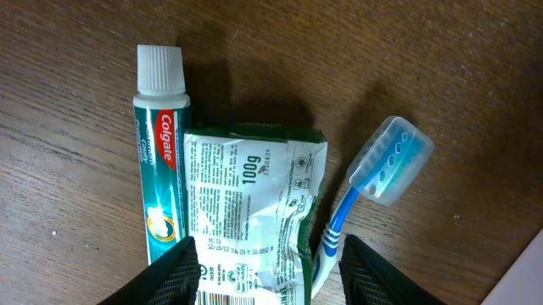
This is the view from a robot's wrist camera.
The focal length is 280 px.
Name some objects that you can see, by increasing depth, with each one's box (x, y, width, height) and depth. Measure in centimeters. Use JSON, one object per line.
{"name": "toothpaste tube", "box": [133, 45, 57, 219], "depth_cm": 10.3}
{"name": "blue toothbrush", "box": [311, 116, 123, 181], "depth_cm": 11.4}

